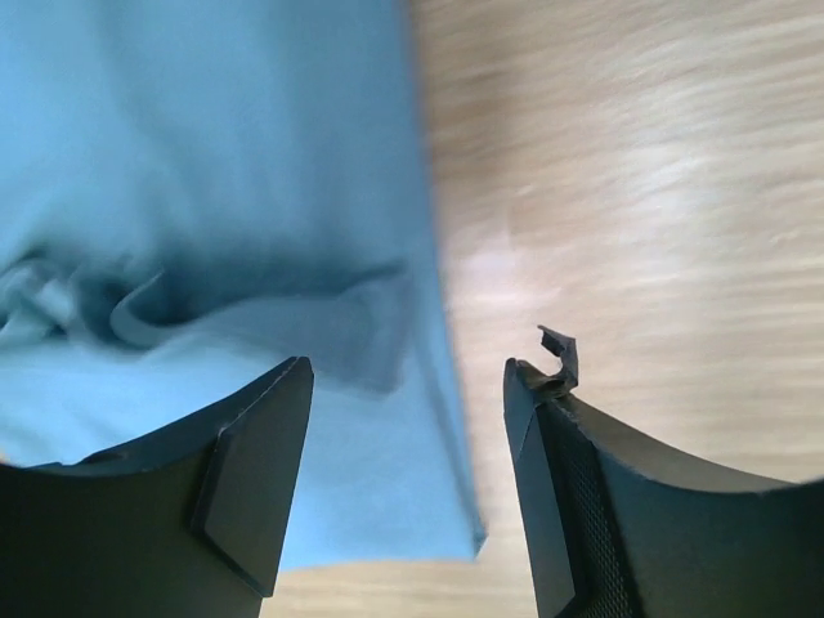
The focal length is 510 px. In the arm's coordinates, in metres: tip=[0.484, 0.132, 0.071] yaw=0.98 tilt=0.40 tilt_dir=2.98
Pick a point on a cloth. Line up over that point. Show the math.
Cloth: pixel (215, 215)
Where the gripper would land: (430, 289)
Offset right in the image ≈ -0.083 m
Offset up in the image ≈ 0.025 m
Image right, in the arm's axes = (cos(yaw), sin(yaw)) = (cos(0.98), sin(0.98)) = (0.557, 0.830)
Image up, in the arm's axes = (-sin(yaw), cos(yaw)) = (-0.830, 0.557)
Move = offset right * image right + offset up * image up = -0.083 * (0.557, 0.830) + 0.025 * (-0.830, 0.557) = (-0.067, -0.055) m
Goal = tip + move = (0.484, 0.132) + (-0.067, -0.055) = (0.417, 0.077) m
Length of the move = sqrt((-0.067)^2 + (-0.055)^2) = 0.087 m
Lined up to begin with (within 0.02 m)? 0.087 >= 0.02, so no
